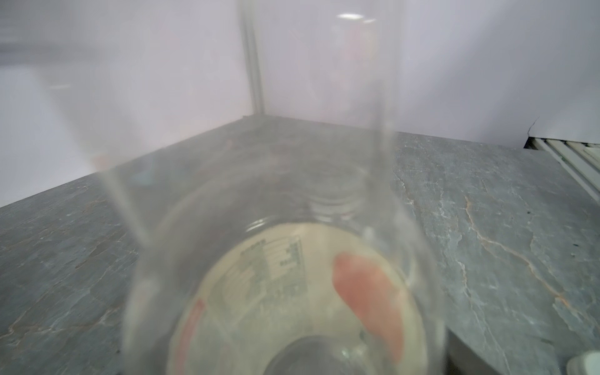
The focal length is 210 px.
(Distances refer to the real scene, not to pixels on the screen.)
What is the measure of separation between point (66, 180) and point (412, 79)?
0.721m

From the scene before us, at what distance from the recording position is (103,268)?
0.205 metres

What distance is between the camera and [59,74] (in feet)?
1.143

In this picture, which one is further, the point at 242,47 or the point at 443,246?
the point at 242,47

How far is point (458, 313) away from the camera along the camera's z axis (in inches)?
6.26

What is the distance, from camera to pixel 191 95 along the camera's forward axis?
1.780 feet

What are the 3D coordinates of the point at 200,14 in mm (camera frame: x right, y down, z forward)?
(-253, -396, 521)

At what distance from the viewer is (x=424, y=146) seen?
1.374 feet

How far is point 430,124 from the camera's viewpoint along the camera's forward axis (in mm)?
503

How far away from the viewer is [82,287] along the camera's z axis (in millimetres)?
189

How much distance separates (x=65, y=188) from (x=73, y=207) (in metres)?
0.079

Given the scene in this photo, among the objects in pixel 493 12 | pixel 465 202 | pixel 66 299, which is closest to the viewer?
pixel 66 299

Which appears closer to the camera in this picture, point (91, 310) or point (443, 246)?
point (91, 310)

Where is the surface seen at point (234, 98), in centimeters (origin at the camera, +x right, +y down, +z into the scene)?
(-20.3, -24.0, 62.6)

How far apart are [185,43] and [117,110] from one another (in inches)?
8.72

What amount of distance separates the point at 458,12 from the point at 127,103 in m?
0.686

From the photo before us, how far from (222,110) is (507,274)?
652 mm

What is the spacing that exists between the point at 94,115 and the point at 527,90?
0.841 m

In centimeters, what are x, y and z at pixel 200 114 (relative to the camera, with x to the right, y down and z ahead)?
(-27.3, -17.7, 56.3)

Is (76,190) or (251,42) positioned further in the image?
(251,42)

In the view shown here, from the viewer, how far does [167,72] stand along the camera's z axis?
0.493m

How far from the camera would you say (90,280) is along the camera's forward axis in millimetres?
194

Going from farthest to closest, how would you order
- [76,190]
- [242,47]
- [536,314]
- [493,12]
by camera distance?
[242,47], [493,12], [76,190], [536,314]
